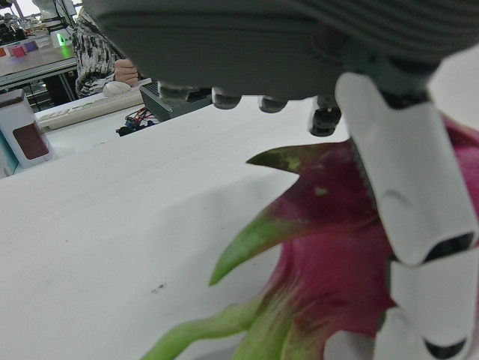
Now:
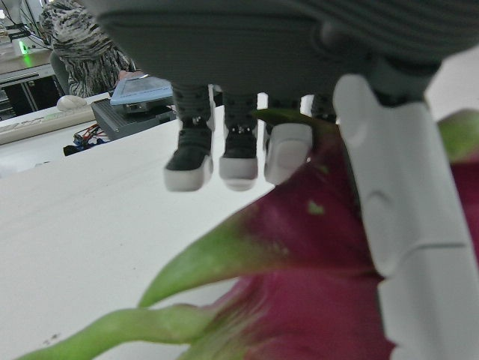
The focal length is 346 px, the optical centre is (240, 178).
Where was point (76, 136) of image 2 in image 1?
[129, 118]
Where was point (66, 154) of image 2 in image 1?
[120, 134]
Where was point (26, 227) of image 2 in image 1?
[108, 195]
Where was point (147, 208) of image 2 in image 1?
[221, 176]
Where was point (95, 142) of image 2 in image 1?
[146, 124]
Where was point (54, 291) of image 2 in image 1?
[150, 248]
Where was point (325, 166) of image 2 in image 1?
moved
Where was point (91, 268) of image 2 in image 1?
[181, 229]
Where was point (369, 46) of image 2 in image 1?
on the gripper
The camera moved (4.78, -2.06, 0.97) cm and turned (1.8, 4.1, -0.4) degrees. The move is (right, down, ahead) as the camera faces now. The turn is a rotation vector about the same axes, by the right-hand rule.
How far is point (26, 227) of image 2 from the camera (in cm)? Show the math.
Same point in image 1: (108, 195)
Lens distortion: small
With the camera's turn undone = (108, 195) rotated by (-1.8, -4.1, 0.4) degrees = (78, 206)
Parallax in x = 78 - 26 = 52 px
Pixels from centre = 78 - 240 = -162 px
Depth = (focal length · move right - pixels from centre · move ahead) / parallax = (346 · 4.78 - (-162) · 0.97) / 52 = (1653.88 - (-157.14)) / 52 = 1811.02 / 52 = 34.8 cm
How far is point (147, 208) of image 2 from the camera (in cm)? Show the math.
Same point in image 1: (221, 176)
Lens distortion: small
With the camera's turn undone = (221, 176) rotated by (-1.8, -4.1, 0.4) degrees = (196, 187)
Parallax in x = 196 - 147 = 49 px
Pixels from centre = 196 - 240 = -44 px
Depth = (focal length · move right - pixels from centre · move ahead) / parallax = (346 · 4.78 - (-44) · 0.97) / 49 = (1653.88 - (-42.68)) / 49 = 1696.56 / 49 = 34.6 cm
